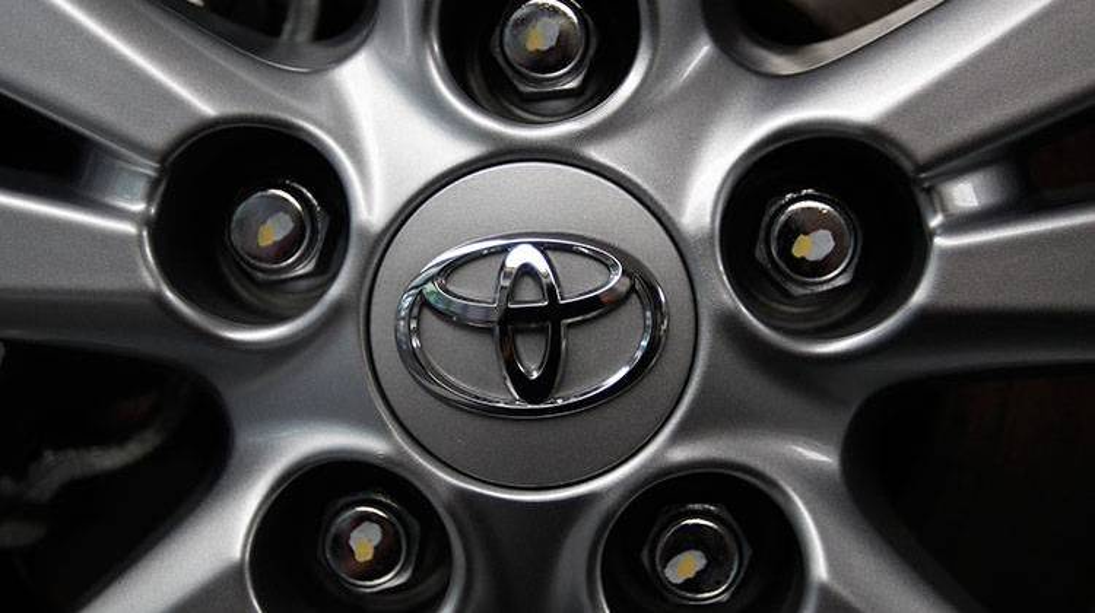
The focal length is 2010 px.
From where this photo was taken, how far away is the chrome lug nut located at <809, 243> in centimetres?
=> 41
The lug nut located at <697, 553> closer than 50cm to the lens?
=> yes
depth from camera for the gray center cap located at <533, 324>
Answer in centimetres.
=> 39
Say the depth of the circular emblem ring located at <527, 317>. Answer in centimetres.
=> 39
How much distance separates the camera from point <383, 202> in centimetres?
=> 40
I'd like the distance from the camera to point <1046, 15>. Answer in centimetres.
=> 39
